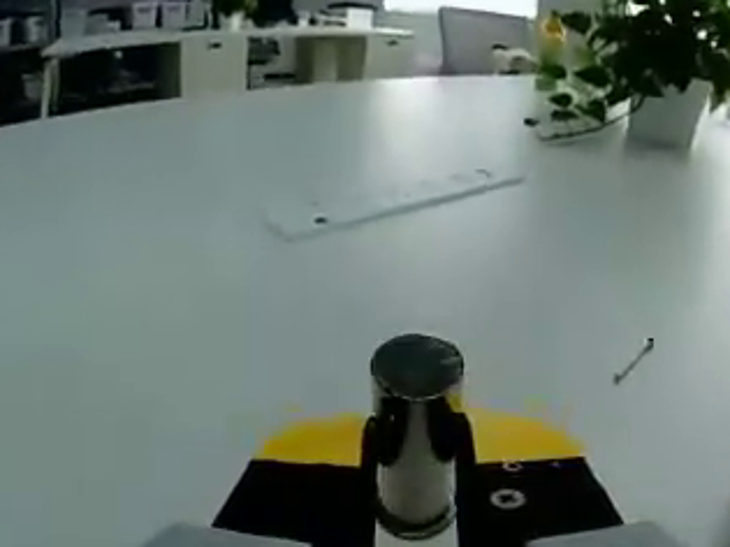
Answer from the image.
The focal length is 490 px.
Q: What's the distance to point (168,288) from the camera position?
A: Close to 12.3 in.
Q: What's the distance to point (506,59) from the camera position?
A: Close to 57.2 in.
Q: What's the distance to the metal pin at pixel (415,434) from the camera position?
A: Close to 4.0 in.
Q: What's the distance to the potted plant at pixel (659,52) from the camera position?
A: Close to 24.4 in.
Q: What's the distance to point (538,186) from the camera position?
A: Close to 20.1 in.
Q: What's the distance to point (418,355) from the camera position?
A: Close to 4.2 in.
